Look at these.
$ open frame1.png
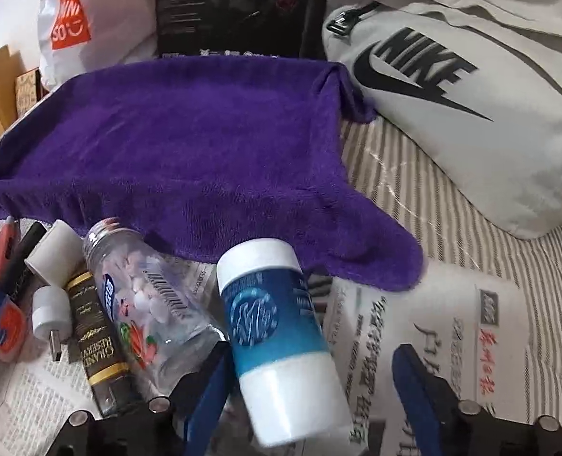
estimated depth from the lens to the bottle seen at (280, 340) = 8.9 cm
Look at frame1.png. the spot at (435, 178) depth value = 20.8 cm
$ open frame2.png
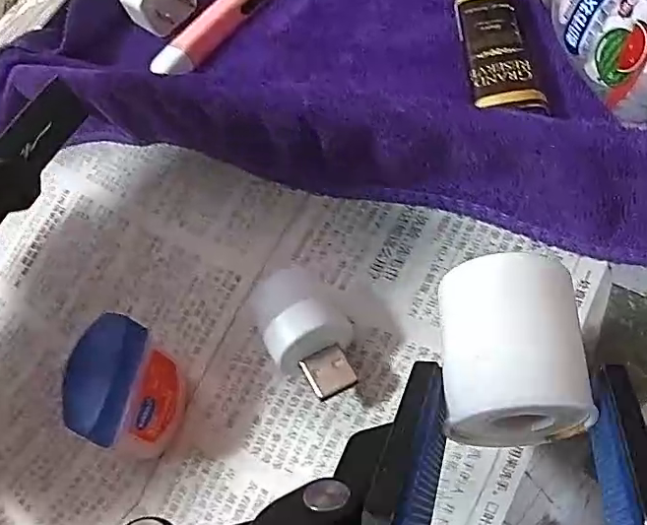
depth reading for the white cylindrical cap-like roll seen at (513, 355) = 10.0 cm
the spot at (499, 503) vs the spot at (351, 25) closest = the spot at (499, 503)
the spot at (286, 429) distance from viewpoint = 16.4 cm
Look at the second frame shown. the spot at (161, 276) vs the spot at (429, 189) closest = the spot at (429, 189)
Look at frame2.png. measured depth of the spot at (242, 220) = 20.6 cm
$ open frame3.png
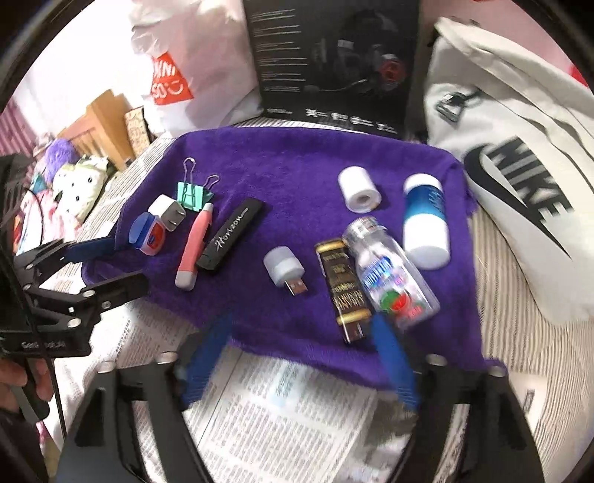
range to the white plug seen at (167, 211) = 19.0 cm
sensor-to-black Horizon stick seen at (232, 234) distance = 18.2 cm
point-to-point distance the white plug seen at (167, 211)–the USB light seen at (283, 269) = 13.4 cm
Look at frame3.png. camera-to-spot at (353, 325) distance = 13.8 cm
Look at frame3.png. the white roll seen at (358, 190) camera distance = 17.3 cm
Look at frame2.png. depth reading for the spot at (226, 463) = 16.6 cm
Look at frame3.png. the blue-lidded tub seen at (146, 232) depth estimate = 17.5 cm
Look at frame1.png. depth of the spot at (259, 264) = 10.6 cm
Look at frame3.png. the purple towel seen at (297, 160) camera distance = 23.4 cm
